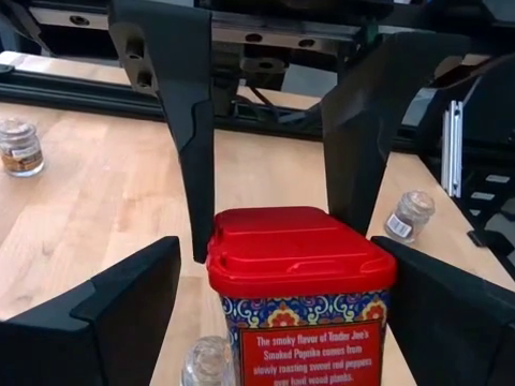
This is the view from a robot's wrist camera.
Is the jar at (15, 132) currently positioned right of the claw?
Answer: no
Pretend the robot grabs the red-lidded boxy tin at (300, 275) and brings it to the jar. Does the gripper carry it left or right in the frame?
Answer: left
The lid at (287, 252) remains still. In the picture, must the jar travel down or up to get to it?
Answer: down
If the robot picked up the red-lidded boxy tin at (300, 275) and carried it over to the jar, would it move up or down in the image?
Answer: up
